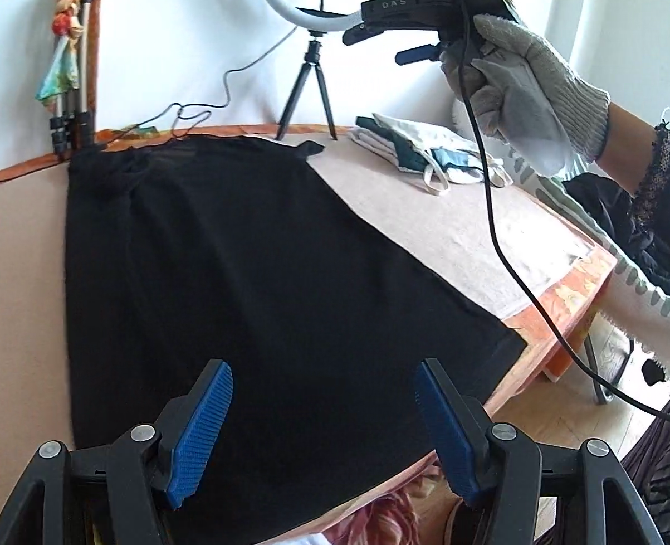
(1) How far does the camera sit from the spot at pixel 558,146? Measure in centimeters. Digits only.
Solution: 21.1
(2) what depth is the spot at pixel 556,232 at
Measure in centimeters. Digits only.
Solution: 54.5
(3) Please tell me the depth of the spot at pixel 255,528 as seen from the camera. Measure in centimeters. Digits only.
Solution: 12.9
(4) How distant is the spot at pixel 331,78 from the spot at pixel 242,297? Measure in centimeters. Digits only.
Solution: 63.6
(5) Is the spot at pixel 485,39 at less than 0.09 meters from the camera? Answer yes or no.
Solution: No
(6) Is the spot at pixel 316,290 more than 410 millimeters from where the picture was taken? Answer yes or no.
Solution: No
